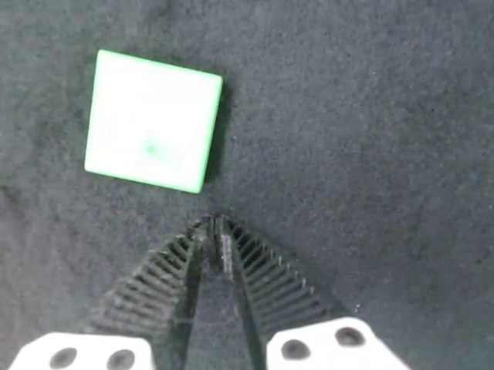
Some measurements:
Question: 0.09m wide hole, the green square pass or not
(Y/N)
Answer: Y

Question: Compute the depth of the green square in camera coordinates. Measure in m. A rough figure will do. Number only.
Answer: 0.10

